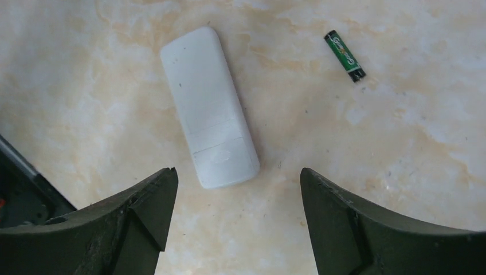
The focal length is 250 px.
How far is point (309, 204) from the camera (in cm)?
13.0
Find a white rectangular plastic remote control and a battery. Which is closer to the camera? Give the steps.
White rectangular plastic remote control: at (225, 158), depth: about 20.6 cm
Battery: at (343, 54), depth: about 18.3 cm
Comparison: 18.3 < 20.6
Closer to the camera: battery
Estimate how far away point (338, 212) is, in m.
0.09
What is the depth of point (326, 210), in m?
0.10
